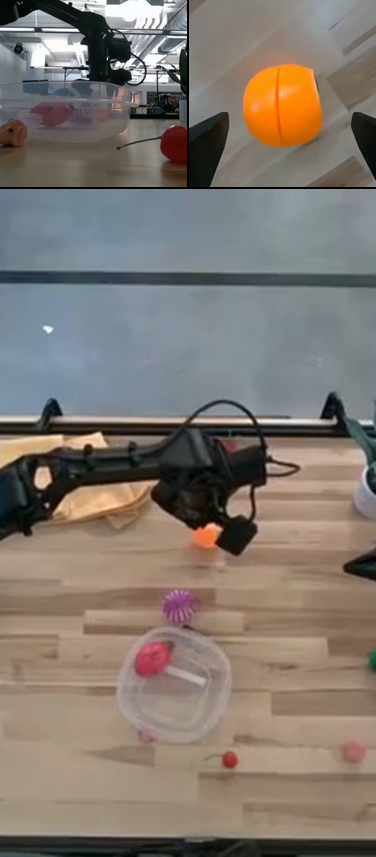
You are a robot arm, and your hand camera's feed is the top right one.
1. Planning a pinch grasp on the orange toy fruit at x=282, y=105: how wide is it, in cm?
4.7 centimeters
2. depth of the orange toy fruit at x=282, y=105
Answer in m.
0.097 meters
